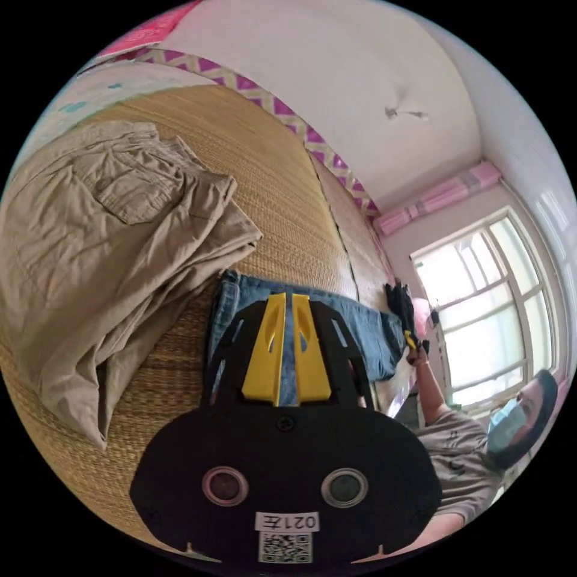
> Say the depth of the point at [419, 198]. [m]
2.211 m.
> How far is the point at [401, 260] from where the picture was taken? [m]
2.539 m.
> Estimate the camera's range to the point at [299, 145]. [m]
1.377 m.
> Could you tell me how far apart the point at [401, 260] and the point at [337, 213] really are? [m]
2.097 m.
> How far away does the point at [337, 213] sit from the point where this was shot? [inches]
45.7 in.
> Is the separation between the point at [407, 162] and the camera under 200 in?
Yes.
